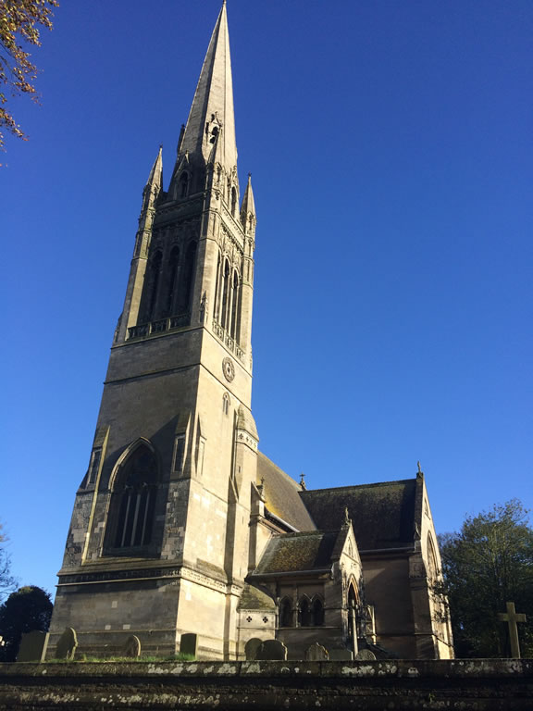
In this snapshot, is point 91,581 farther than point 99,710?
Yes

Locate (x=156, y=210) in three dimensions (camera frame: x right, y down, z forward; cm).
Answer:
(-675, -891, 3684)

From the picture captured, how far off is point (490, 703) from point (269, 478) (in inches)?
1188

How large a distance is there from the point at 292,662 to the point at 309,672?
35 cm

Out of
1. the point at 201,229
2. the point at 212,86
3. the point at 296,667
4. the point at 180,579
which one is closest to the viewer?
the point at 296,667

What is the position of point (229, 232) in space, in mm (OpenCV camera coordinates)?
(-2253, -7559, 36906)

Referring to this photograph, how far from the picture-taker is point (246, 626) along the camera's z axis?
26.8 meters

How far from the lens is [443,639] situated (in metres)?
36.4

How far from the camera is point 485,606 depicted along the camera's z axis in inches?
1284

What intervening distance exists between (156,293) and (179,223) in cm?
478

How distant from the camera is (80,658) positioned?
23.3 meters

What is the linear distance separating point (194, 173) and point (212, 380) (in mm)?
14988

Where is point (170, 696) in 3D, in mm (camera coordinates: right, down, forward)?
(-1796, 6395, 11227)

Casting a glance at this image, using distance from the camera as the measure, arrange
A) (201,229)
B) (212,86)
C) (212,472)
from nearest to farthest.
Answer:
(212,472) < (201,229) < (212,86)

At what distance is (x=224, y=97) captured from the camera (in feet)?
140

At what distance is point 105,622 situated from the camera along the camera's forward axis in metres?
24.7

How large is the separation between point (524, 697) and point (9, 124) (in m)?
12.7

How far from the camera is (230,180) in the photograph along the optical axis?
129 feet

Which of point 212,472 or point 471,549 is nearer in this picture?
point 212,472

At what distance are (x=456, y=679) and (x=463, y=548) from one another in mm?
27555

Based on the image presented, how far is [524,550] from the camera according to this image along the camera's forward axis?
33375 mm

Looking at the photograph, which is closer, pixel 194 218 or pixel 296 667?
pixel 296 667

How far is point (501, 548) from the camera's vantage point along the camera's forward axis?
111 feet
